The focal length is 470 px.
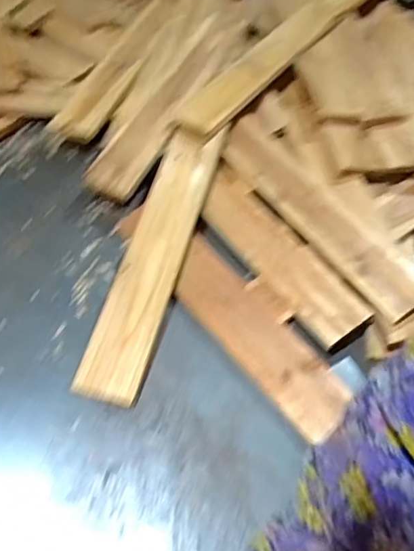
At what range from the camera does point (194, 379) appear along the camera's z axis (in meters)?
0.61

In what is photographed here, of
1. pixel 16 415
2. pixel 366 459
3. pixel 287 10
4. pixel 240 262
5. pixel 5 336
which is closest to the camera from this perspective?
pixel 366 459

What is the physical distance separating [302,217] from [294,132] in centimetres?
20.3

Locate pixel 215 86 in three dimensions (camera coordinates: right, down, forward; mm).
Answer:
(17, -343, 866)

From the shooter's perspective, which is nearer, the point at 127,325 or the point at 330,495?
the point at 330,495

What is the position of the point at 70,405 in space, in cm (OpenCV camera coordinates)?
(-16.7, 15.8, 57.9)

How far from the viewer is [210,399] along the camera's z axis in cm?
59.5

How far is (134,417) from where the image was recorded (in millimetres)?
577

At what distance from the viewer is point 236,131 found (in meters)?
0.80

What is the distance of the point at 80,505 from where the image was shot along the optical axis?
0.52 metres

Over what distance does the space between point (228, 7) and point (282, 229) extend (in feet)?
2.22

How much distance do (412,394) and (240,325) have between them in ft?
1.05

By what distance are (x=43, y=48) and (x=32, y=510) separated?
33.59 inches

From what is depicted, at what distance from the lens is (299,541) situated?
0.36 meters

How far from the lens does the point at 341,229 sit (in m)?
0.69

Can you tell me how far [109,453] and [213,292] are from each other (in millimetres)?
244

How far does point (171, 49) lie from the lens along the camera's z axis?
84.0cm

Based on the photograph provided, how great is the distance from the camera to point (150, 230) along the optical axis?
682 mm

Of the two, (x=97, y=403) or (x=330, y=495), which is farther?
(x=97, y=403)

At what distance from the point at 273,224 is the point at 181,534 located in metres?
0.44

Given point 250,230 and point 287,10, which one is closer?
point 250,230

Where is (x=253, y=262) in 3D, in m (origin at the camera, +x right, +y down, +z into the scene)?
(0.070, -0.020, 0.698)

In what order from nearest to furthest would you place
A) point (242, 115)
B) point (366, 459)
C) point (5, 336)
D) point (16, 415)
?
point (366, 459) → point (16, 415) → point (5, 336) → point (242, 115)
